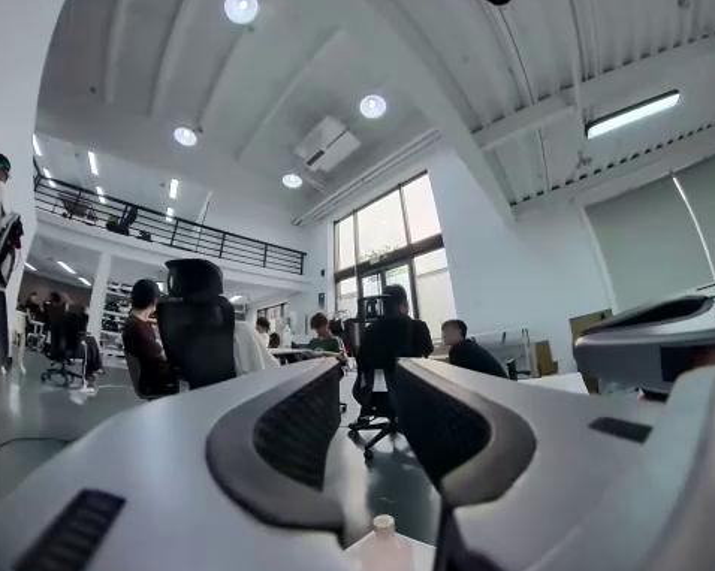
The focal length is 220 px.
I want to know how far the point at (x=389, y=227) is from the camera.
About 548.8 cm.

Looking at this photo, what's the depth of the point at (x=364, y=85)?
380.9 cm or so.

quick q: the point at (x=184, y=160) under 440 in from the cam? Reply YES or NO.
YES.

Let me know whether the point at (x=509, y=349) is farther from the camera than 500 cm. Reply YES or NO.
NO.

